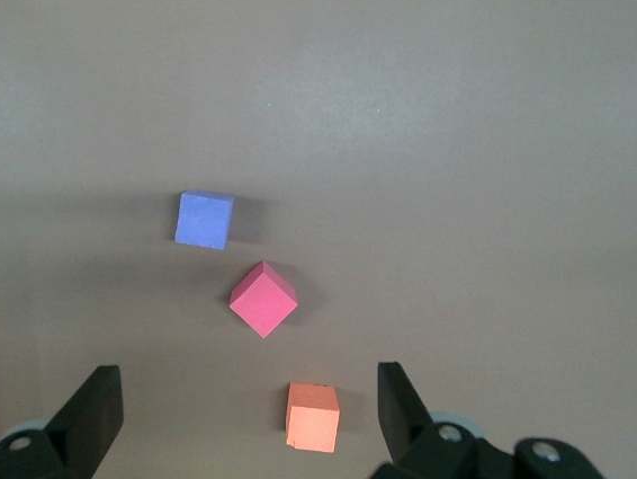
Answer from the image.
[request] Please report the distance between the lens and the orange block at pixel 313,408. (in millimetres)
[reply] about 548 mm
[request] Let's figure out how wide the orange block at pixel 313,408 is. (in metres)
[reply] about 0.064 m
